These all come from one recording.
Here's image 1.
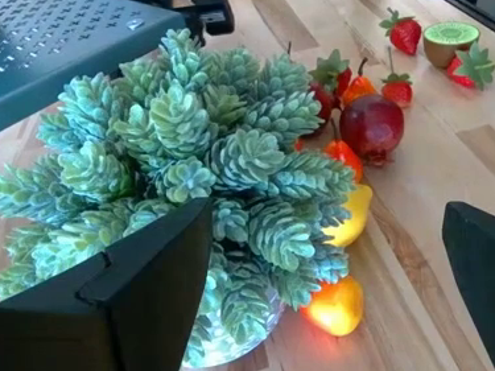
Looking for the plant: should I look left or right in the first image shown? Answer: left
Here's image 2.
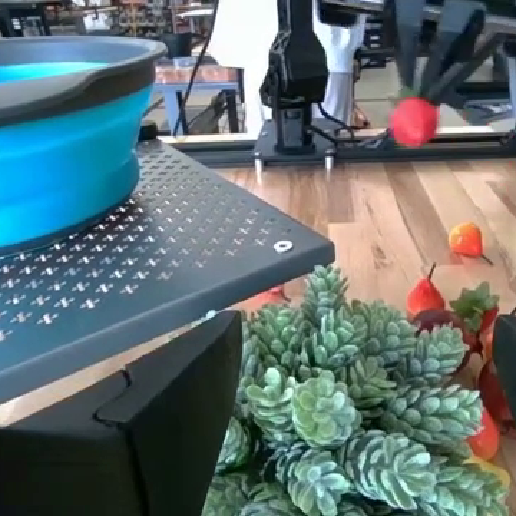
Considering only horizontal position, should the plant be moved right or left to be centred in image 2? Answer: left
